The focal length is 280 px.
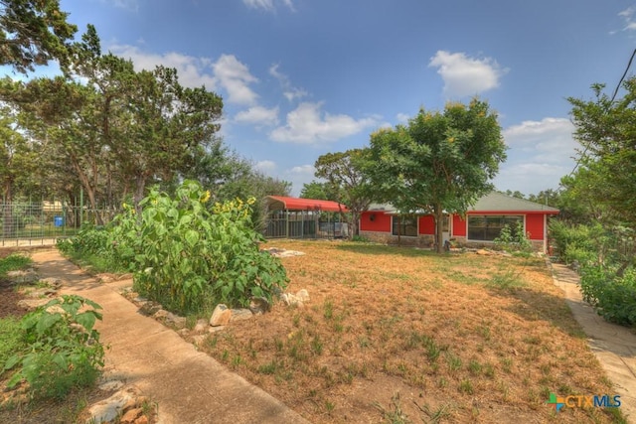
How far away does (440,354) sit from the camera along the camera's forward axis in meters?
3.13

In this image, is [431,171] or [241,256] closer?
[241,256]

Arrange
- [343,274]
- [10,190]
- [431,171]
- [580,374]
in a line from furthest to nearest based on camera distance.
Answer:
[10,190]
[431,171]
[343,274]
[580,374]

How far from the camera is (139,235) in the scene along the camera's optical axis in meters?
5.30

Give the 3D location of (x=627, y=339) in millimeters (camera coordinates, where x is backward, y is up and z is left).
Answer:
(-3879, -1764, -4293)

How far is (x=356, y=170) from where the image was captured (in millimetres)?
20797

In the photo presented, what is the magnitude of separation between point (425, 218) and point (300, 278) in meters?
13.5

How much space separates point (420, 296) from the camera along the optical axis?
17.9 feet

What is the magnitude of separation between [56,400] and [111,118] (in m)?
12.8

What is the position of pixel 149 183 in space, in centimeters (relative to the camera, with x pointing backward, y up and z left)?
(-1658, 171, 998)

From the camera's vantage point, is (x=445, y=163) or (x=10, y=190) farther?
(x=10, y=190)

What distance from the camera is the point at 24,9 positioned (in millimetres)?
5293

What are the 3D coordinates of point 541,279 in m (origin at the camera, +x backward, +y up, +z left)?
(-7.79, -1.88, -6.21)

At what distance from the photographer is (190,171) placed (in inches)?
590

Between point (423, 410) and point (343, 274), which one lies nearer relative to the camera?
point (423, 410)

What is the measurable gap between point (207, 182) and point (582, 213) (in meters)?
26.7

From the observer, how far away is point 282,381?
2.53 meters

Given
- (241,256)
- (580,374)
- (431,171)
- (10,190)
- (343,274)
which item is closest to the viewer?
(580,374)

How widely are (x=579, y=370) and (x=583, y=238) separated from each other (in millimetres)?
11344

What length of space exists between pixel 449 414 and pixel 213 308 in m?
3.16

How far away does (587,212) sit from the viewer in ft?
57.7

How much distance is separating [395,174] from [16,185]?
1210 inches

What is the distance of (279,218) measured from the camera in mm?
20562
